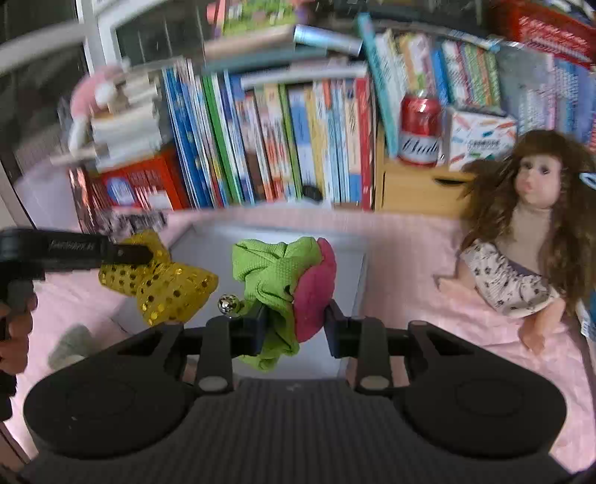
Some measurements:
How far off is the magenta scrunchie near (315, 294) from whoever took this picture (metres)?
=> approx. 0.129 metres
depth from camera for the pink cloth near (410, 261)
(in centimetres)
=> approx. 36.4 centimetres
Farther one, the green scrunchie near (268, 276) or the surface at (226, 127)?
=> the surface at (226, 127)
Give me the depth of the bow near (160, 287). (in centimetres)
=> approx. 19.5 centimetres
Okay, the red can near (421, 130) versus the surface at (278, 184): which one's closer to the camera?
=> the red can near (421, 130)
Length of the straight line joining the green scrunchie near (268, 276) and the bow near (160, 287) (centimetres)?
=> approx. 11.3 centimetres
